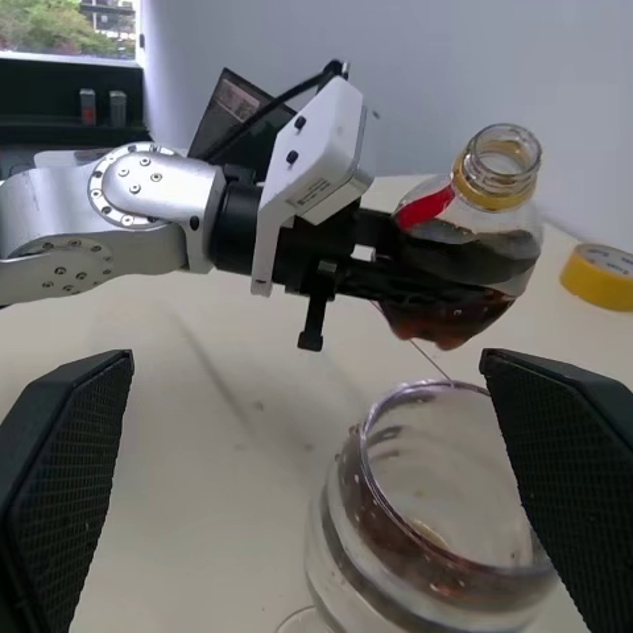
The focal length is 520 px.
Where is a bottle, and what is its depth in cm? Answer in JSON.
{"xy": [467, 227], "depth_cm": 20.5}
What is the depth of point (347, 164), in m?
0.183
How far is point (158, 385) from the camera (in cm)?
37.0
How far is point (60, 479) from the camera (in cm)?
6.8
